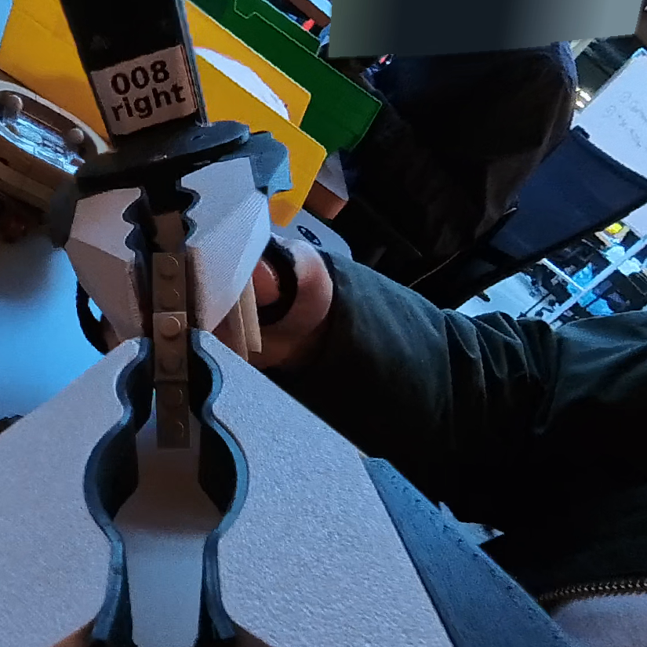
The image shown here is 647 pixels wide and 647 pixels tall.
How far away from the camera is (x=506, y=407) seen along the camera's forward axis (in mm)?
428

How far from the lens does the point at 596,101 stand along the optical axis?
155.09 inches

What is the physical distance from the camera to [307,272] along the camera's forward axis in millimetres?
311

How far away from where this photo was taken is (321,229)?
0.78 m

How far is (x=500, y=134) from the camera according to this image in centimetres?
116.1

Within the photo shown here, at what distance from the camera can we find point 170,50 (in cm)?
26.0

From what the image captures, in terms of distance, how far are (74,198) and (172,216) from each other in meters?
0.04

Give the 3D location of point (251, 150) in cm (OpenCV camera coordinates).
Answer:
(-3.0, -6.3, 24.3)

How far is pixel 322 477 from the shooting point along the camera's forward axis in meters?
0.09

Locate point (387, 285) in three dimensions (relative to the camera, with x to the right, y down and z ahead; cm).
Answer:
(3.4, -2.1, 41.1)

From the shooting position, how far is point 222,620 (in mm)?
68

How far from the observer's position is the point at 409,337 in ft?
1.32

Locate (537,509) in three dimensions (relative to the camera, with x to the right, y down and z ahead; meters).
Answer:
(0.127, 0.119, 0.427)
